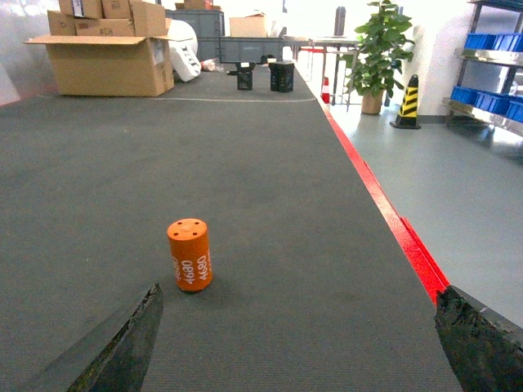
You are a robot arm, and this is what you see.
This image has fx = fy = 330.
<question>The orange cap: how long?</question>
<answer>8.8 cm.</answer>
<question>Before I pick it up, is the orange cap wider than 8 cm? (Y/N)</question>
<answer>N.</answer>
